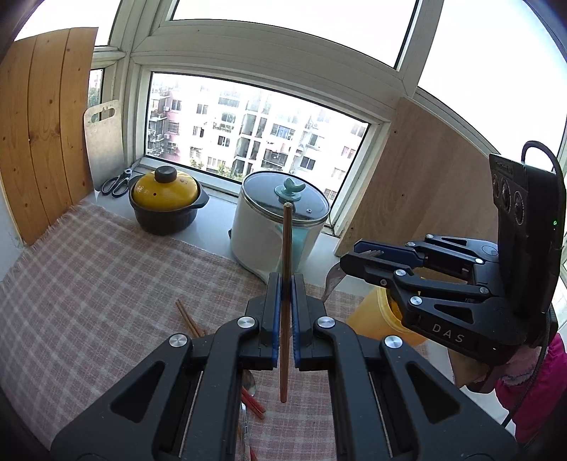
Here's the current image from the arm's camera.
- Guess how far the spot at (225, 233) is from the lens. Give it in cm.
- 48.3 centimetres
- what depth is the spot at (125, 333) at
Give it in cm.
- 23.6 centimetres
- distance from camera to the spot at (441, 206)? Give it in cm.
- 44.2 centimetres
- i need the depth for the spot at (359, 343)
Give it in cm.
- 6.6 centimetres
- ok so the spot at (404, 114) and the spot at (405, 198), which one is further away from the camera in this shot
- the spot at (405, 198)
